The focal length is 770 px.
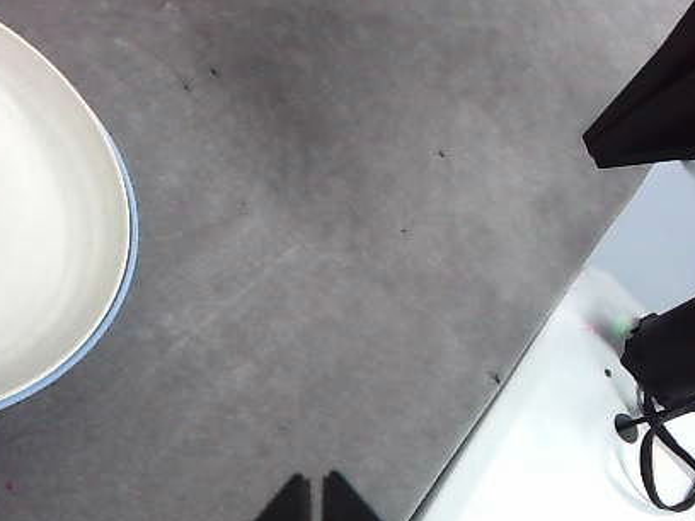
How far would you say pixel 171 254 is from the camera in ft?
1.28

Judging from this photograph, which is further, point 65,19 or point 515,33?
point 515,33

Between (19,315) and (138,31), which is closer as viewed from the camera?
(19,315)

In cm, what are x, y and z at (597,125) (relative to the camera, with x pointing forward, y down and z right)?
(26.6, -4.5, 8.3)

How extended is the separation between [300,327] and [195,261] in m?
0.07

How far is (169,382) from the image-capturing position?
1.179 ft

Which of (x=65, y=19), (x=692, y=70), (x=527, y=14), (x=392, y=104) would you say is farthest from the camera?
(x=527, y=14)

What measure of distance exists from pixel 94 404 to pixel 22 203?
92mm

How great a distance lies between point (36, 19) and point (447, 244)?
270 millimetres

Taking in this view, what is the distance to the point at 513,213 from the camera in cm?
54.9

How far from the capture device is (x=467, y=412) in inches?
17.49

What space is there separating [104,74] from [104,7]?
0.05 m

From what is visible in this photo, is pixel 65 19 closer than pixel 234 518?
No

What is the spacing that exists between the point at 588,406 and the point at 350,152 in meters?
0.22

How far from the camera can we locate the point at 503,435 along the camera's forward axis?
1.475 feet

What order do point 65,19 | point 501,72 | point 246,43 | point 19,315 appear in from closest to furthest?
point 19,315
point 65,19
point 246,43
point 501,72

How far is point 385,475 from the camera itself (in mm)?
397

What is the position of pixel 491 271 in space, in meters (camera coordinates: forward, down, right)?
(0.509, 0.008, 0.094)

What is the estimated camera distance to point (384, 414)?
16.31 inches

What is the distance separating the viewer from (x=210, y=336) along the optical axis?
38.1 centimetres

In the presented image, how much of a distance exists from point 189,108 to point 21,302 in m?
0.17

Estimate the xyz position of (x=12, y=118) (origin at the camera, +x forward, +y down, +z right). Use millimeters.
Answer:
(340, -62, -147)

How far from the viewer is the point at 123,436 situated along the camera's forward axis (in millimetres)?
336
